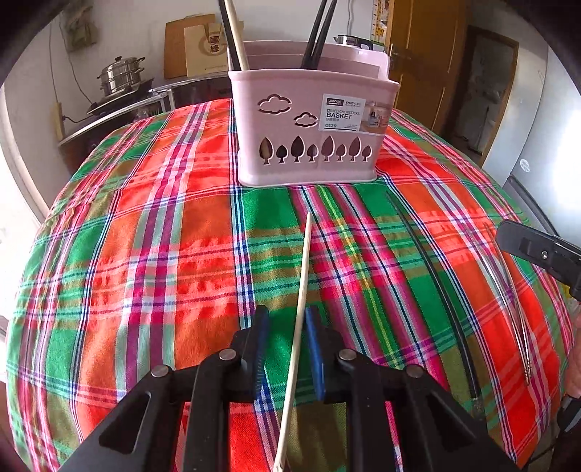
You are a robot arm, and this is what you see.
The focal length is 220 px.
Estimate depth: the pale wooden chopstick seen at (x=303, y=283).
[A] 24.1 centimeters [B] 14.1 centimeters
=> [B]
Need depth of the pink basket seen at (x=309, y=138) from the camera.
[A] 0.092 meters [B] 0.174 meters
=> [B]
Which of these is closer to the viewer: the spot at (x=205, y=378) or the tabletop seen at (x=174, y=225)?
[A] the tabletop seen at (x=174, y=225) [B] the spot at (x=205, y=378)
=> [B]
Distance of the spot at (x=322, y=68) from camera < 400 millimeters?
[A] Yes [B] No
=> [A]
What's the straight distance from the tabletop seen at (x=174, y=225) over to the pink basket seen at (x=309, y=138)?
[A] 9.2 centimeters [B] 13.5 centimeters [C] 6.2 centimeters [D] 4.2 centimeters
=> [B]
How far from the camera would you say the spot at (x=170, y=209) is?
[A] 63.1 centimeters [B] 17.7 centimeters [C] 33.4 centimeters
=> [B]
